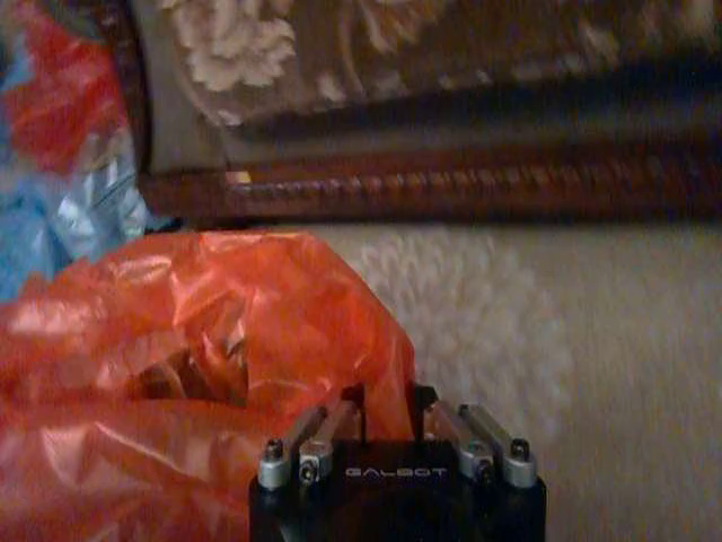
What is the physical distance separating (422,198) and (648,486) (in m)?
0.417

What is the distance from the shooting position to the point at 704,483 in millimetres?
390

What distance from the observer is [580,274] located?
0.585 meters

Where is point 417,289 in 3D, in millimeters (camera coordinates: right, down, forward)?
(97, 14, 655)

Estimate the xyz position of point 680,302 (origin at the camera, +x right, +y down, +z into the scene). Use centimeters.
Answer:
(44.9, 2.4, 51.4)

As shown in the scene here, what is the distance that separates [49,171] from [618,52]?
110.3cm

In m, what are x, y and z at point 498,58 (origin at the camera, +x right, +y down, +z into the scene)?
(0.152, -0.187, 0.413)

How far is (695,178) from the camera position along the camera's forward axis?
489 millimetres

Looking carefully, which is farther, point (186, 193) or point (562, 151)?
point (186, 193)

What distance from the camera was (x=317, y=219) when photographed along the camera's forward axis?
851 millimetres

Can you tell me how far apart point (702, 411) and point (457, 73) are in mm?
416

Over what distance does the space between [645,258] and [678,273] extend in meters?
0.043

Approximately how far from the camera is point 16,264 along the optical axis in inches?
32.91

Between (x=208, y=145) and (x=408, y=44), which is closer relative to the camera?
(x=408, y=44)

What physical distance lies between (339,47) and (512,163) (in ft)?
0.955

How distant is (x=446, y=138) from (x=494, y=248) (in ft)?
0.610

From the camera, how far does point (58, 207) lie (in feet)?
2.768

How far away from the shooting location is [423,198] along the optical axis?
631 millimetres

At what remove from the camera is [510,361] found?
0.529 metres

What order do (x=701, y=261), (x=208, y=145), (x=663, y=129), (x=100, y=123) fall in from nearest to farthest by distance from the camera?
(x=663, y=129) < (x=701, y=261) < (x=208, y=145) < (x=100, y=123)

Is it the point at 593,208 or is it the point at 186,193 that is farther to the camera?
the point at 186,193

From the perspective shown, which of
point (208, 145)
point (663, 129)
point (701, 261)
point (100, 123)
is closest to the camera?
point (663, 129)

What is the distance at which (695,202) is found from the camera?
50.1 centimetres
